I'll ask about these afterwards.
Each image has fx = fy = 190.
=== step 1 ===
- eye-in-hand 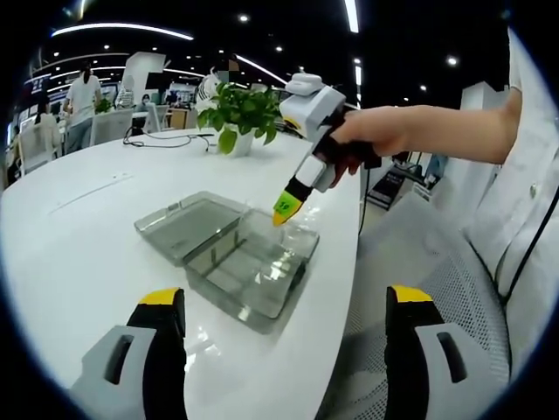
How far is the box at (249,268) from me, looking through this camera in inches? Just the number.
9.6
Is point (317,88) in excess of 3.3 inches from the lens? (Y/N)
Y.
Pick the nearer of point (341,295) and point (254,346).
point (254,346)
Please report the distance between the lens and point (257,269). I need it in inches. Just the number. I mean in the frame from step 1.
9.7
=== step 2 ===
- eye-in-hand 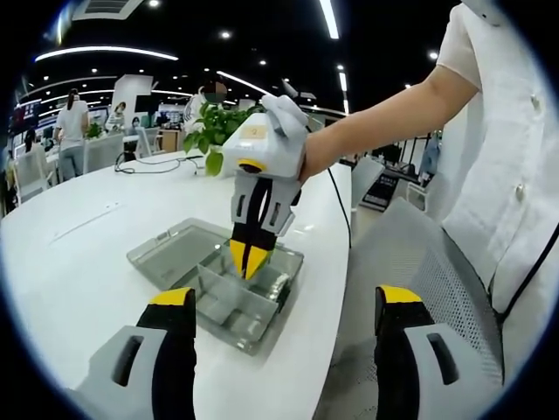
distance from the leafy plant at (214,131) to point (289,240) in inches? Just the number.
19.7
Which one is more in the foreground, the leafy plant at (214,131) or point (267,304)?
point (267,304)
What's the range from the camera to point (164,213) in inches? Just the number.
15.2
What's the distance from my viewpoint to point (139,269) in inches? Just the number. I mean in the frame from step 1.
7.0
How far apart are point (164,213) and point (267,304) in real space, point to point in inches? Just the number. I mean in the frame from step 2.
14.0
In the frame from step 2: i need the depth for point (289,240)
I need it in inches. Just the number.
15.4
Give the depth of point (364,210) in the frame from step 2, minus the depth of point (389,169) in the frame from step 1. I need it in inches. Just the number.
67.4
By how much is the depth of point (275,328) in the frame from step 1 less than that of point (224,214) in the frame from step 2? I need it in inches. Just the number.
10.5
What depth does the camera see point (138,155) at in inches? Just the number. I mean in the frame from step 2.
75.6
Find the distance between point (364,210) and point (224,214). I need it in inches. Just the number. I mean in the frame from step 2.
106.1
